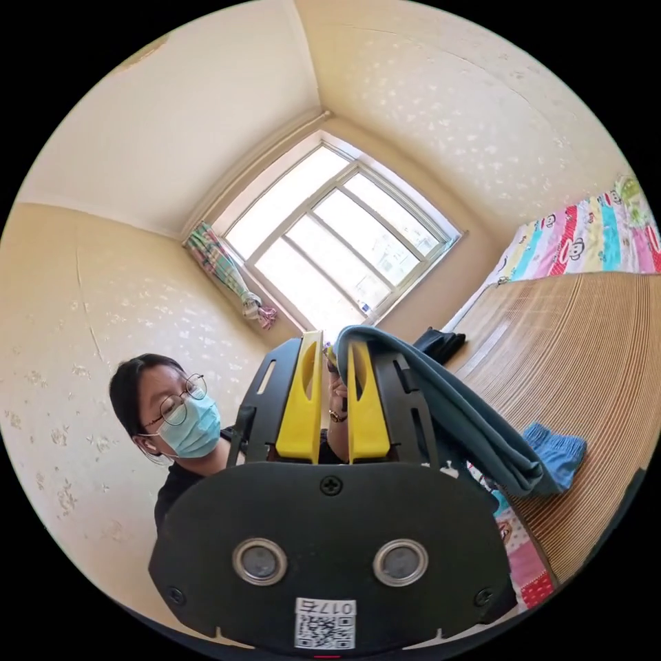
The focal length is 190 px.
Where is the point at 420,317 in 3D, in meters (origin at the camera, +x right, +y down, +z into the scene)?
(0.780, -0.171, 1.515)

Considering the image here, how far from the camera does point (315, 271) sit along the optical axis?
1757mm

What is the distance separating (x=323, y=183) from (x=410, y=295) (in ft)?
4.806

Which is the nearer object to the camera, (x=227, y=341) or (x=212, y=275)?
(x=227, y=341)

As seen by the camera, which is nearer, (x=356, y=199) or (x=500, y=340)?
(x=500, y=340)

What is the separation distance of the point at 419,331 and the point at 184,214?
2.632 m

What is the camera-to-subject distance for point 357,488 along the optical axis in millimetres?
43

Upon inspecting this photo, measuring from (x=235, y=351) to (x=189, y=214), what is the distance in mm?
1706

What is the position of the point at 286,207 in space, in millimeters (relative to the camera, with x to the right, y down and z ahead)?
(-434, -1351, 1728)

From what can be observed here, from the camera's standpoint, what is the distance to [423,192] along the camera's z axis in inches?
54.29

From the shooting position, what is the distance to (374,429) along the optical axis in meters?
0.065

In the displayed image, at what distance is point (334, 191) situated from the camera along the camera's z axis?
1.657 meters

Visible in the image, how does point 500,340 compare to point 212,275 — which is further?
point 212,275

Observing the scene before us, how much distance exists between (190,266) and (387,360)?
6.712ft

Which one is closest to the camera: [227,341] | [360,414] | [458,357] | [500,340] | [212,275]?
[360,414]

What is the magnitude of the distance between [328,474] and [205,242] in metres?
2.080

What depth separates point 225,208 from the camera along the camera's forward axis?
1545 millimetres

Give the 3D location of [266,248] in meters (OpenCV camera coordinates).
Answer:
(-0.611, -0.887, 1.770)

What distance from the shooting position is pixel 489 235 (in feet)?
4.340

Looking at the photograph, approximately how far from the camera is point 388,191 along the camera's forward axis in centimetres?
160.8

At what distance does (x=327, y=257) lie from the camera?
1735mm

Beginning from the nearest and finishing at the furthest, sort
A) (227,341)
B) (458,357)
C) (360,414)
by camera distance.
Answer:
(360,414) < (458,357) < (227,341)

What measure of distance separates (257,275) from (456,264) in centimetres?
187.9
